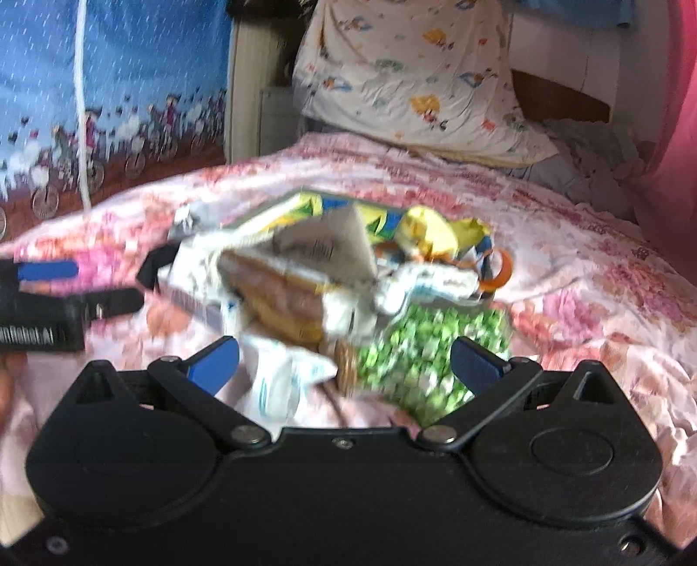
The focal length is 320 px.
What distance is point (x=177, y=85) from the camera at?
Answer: about 0.997m
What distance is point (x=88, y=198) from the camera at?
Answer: about 0.751m
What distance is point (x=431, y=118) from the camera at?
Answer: about 1.145m
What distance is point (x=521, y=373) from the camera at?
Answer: about 0.082m
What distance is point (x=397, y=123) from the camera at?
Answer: about 1.139m
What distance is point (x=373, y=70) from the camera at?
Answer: about 1.303m
